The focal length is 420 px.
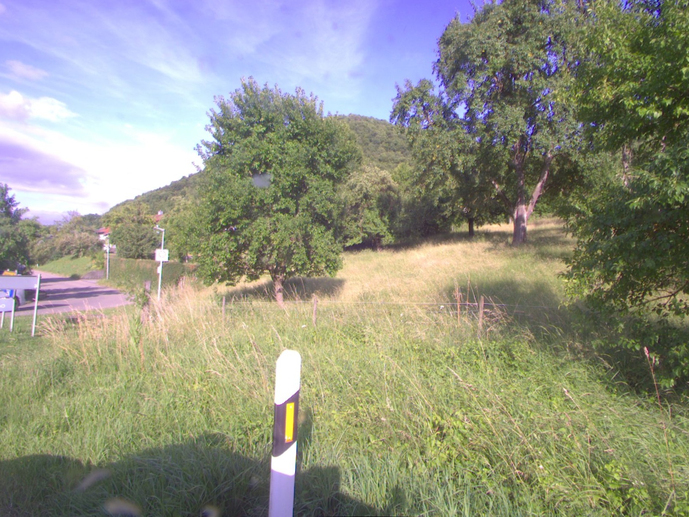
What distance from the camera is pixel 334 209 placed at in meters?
14.1

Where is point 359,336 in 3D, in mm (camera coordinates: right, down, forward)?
(268, 1342, 7528)

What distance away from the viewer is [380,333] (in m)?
7.49

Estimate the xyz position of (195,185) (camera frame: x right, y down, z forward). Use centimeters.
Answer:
(-490, -230, 1426)

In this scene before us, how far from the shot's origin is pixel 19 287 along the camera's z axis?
36.7 feet

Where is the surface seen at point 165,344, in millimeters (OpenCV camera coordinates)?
(-3161, 1475, 7620)

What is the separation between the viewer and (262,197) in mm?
13159

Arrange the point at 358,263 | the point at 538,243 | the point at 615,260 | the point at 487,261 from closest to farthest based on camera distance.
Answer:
the point at 615,260 → the point at 487,261 → the point at 538,243 → the point at 358,263

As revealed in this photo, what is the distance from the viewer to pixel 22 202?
25.9 metres

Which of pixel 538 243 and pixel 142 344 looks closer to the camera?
pixel 142 344

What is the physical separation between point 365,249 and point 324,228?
2890cm

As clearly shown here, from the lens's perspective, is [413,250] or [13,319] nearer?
[13,319]

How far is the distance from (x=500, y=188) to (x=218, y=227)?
18663 mm

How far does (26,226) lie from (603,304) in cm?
2961

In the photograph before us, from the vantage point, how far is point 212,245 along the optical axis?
13.2 meters

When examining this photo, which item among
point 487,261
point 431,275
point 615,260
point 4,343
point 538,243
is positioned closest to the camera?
point 615,260

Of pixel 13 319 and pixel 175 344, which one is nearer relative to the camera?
pixel 175 344

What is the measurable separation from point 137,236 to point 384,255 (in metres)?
30.1

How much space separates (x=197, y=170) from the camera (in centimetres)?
1386

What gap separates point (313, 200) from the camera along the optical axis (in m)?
14.0

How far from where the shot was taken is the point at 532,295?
12.7 metres

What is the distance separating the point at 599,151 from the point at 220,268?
10.8 m

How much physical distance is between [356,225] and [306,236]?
22418mm
